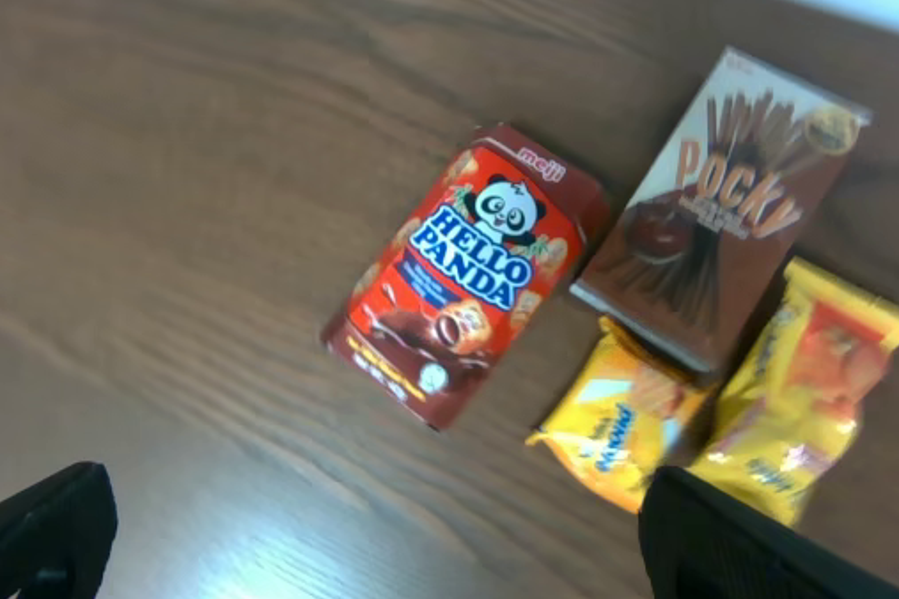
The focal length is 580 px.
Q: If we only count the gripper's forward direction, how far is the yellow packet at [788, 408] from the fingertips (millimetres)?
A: 139 millimetres
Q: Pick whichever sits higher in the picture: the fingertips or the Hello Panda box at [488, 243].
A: the Hello Panda box at [488, 243]
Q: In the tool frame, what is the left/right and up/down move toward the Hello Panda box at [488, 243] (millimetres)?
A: 55 millimetres to the right, then 28 millimetres down
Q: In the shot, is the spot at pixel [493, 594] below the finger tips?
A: yes
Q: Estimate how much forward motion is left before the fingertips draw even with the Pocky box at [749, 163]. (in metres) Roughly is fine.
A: 0.21 metres
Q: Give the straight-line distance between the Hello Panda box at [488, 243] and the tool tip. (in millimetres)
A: 195 millimetres
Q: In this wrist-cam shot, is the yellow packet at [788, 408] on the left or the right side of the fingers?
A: right
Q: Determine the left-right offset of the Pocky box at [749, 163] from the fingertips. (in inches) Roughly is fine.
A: 7 inches to the right
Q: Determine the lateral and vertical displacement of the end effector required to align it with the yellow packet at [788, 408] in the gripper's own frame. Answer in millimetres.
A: 189 millimetres to the right, then 90 millimetres down
